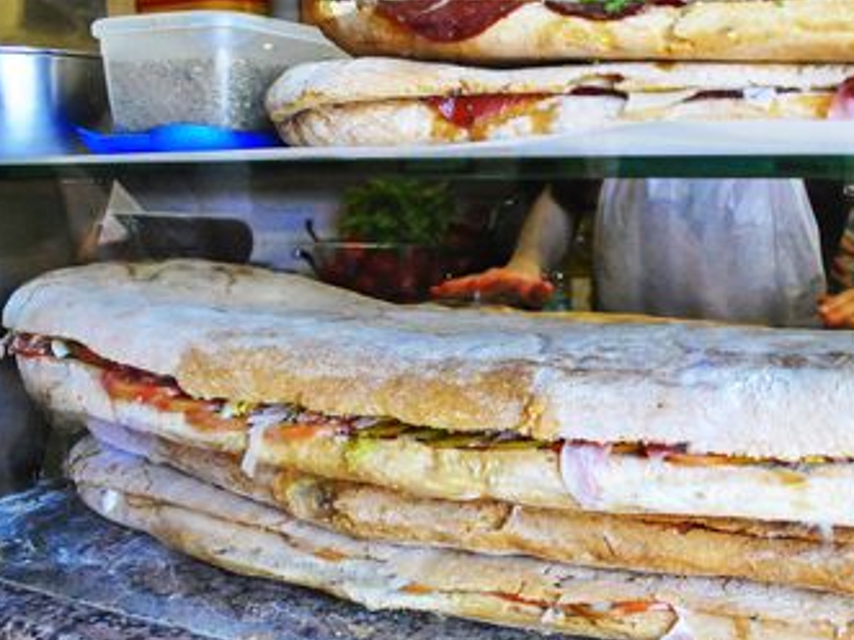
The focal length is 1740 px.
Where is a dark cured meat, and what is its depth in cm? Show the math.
Location: (447, 16)
Edge pixels: (377, 14), (525, 3)
Size in pixels = sqrt((525 - 377)^2 + (14 - 3)^2) = 148 px
Actual size: about 9.9 cm
Depth = focal length * actual size / size in pixels = 1740 * 9.9 / 148 = 116.4 cm
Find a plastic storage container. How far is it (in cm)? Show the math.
Location: (199, 68)
Edge pixels: (107, 73), (341, 55)
Size in pixels = sqrt((341 - 107)^2 + (73 - 55)^2) = 235 px
Actual size: about 17.3 cm
Depth = focal length * actual size / size in pixels = 1740 * 17.3 / 235 = 128.1 cm
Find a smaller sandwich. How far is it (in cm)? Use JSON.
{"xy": [648, 99], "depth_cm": 111.3}
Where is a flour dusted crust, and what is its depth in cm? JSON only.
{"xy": [625, 375], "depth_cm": 103.6}
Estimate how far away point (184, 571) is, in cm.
122.5
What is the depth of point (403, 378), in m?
1.085
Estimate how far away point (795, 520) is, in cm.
99.9
